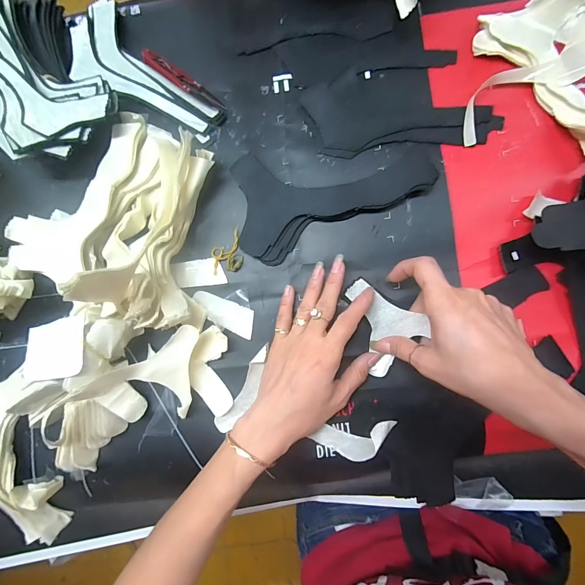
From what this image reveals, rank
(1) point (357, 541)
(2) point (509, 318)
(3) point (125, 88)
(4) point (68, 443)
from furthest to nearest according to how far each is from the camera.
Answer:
1. (1) point (357, 541)
2. (3) point (125, 88)
3. (4) point (68, 443)
4. (2) point (509, 318)

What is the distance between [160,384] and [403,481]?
25.1 cm

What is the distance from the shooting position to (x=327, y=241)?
325 millimetres

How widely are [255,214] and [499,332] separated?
23.1 centimetres

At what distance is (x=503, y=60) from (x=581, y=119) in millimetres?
95

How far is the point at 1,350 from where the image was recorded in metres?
0.343

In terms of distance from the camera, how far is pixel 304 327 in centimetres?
29.5

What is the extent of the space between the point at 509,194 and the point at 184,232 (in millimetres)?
325

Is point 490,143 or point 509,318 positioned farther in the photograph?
point 490,143

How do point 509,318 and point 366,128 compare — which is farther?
point 366,128

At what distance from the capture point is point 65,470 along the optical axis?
0.296m

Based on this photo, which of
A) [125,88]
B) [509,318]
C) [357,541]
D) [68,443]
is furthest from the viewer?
[357,541]

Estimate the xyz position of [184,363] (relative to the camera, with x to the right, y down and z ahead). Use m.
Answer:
(-0.102, 0.067, 0.303)

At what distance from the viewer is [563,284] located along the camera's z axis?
30.3 cm

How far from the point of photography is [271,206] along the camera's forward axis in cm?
31.5

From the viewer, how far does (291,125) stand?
13.15 inches

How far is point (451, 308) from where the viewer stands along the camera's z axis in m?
0.238

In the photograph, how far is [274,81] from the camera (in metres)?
0.337

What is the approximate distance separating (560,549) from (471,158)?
0.445 meters

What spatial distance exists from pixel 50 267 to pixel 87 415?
0.147 metres

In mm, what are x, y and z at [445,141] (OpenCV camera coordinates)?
(154, -152, 322)

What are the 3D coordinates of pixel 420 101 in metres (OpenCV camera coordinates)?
(0.131, -0.197, 0.329)

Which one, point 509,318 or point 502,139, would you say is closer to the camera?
point 509,318
